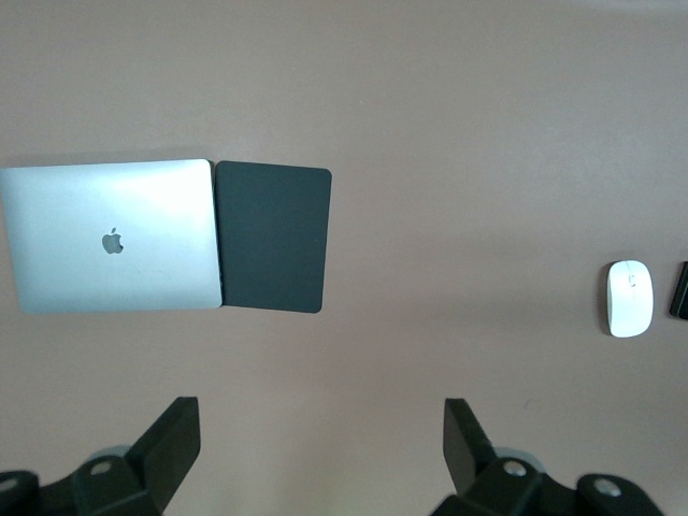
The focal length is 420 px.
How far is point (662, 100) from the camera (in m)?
0.56
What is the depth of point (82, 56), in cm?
56.5
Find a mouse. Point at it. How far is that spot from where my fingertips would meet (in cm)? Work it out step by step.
Where the fingertips would meet: pixel (321, 420), depth ≈ 16.4 cm
Mouse: pixel (629, 282), depth ≈ 57.7 cm
Ahead = object depth - fingertip depth = 57.7 - 16.4 = 41.3 cm
Right of the fingertips ≈ 40.4 cm
Down from the fingertips ≈ -3.5 cm
Straight-line distance = √(ahead² + right² + down²) = √(41.3² + 40.4² + (-3.5)²) = 57.9 cm
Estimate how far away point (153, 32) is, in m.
0.56
